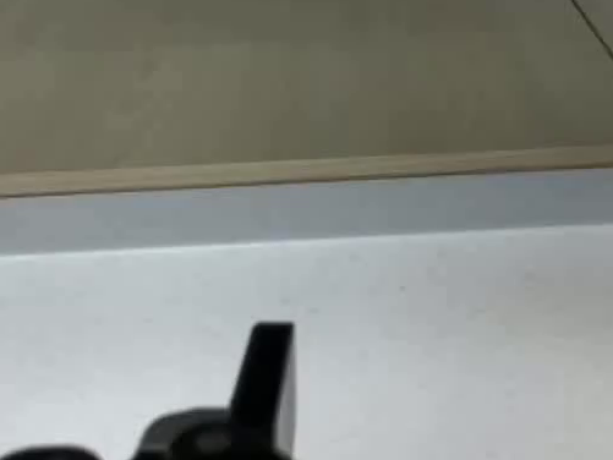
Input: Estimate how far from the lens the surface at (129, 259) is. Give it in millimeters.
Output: about 364 mm
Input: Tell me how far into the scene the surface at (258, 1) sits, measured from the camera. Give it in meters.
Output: about 0.664 m
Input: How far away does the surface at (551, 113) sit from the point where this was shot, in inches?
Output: about 18.3 in
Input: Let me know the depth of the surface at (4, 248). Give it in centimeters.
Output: about 36.9 cm
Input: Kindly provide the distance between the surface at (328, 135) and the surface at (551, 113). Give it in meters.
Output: about 0.117 m
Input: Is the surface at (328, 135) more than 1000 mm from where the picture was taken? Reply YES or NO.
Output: NO
